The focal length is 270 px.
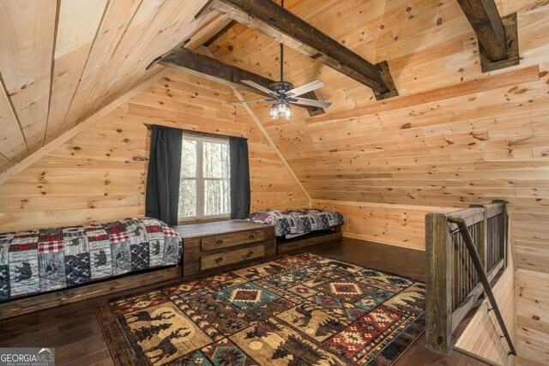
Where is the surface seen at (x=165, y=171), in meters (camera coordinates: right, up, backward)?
(-1.48, 0.16, -3.64)

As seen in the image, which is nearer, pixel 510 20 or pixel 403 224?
pixel 510 20

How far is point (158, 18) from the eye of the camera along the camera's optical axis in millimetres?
1247

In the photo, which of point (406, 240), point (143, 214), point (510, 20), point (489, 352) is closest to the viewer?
point (510, 20)

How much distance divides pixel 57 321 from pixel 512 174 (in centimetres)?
480

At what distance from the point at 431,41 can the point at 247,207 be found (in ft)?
11.1

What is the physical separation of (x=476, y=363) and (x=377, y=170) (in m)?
2.87

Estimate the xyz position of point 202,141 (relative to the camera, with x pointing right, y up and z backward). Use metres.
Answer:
(-1.15, 0.67, -4.23)

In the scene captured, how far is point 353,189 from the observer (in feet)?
16.4

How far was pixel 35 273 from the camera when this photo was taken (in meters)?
2.29

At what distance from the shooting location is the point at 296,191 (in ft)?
18.6

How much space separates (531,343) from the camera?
390 cm

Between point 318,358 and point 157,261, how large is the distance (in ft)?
6.52

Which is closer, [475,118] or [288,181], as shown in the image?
[475,118]

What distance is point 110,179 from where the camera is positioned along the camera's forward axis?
3352 millimetres

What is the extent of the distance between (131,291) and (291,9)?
342cm

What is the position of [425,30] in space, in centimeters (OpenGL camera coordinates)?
(139, 140, -245)

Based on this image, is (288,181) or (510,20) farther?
(288,181)

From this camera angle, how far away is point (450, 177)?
362cm

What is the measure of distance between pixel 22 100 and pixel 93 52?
335 mm

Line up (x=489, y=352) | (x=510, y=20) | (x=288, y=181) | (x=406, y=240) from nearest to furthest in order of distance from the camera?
(x=510, y=20), (x=489, y=352), (x=406, y=240), (x=288, y=181)

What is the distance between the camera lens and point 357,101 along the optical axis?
3406 mm

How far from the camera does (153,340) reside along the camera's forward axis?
191cm
